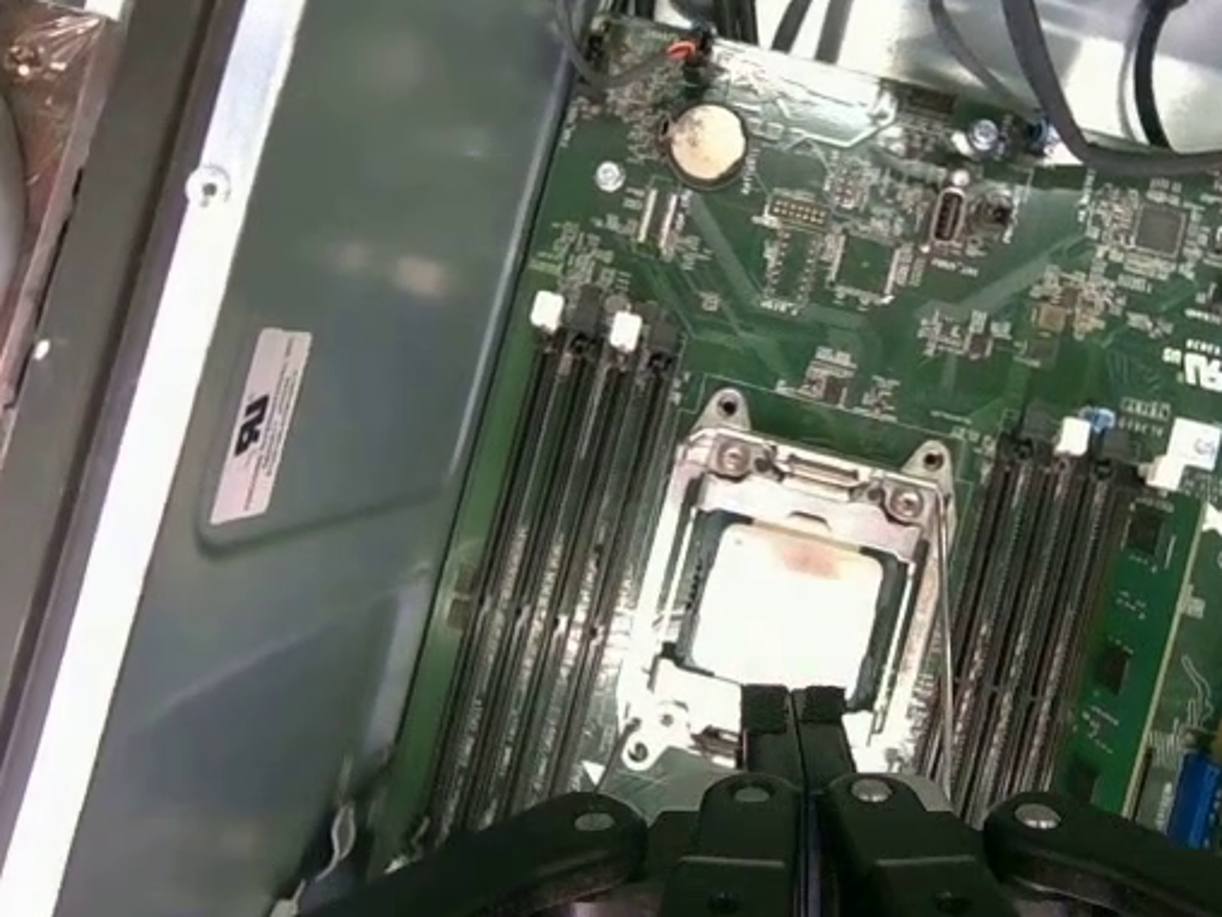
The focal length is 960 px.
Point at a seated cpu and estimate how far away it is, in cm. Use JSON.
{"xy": [792, 602], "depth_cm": 24.3}
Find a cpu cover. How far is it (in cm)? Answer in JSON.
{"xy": [804, 475], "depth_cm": 24.7}
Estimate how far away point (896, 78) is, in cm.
27.0
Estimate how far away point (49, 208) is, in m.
0.276
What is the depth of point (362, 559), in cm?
20.2
